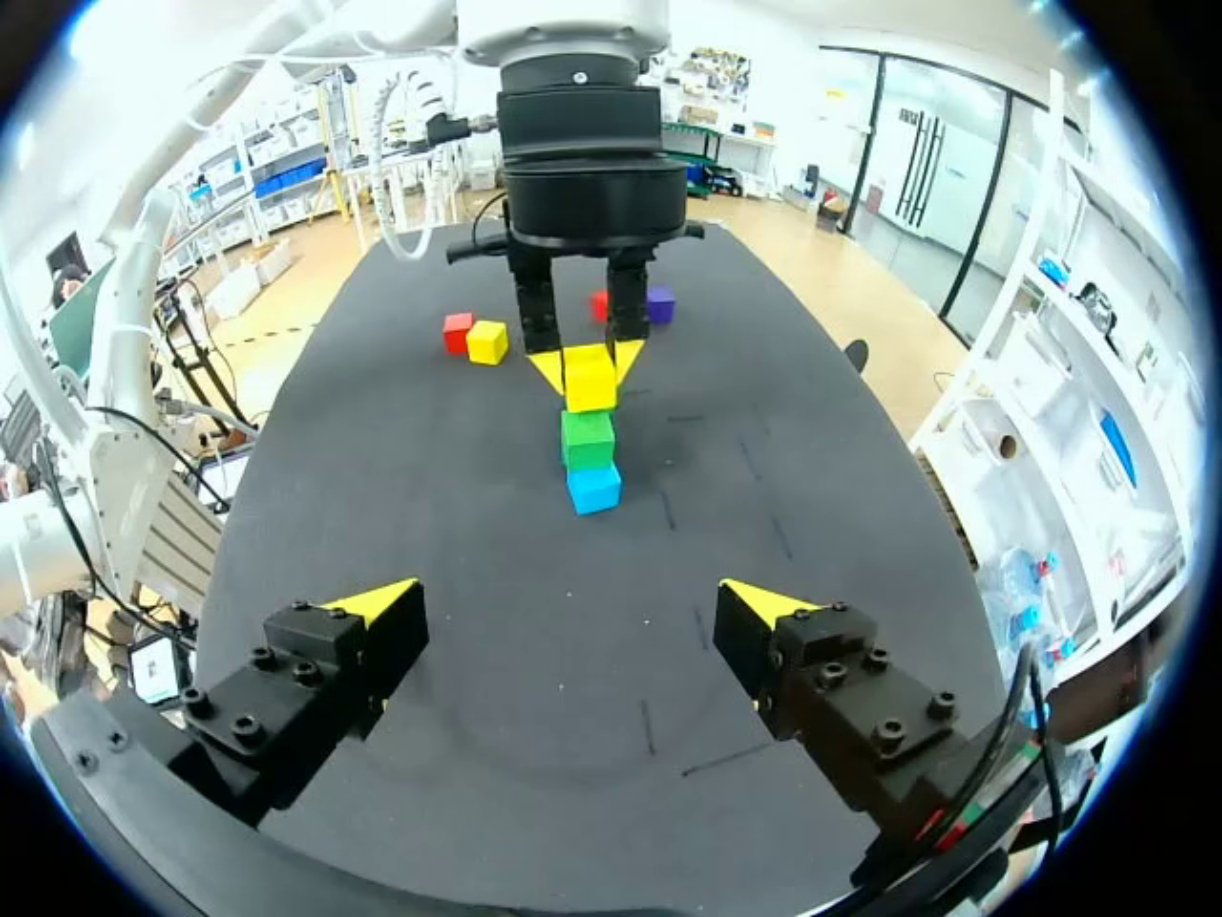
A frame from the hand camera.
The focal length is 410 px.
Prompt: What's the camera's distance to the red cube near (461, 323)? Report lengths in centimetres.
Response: It's about 37.9cm away.

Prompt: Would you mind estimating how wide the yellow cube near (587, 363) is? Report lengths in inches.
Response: It measures about 1.2in.

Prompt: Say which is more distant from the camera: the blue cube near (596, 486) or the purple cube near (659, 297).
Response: The purple cube, by depth.

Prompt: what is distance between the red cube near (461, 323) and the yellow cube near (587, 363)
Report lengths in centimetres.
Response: My estimate is 19.5cm.

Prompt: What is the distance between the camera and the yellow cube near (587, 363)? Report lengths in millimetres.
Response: 247mm, roughly.

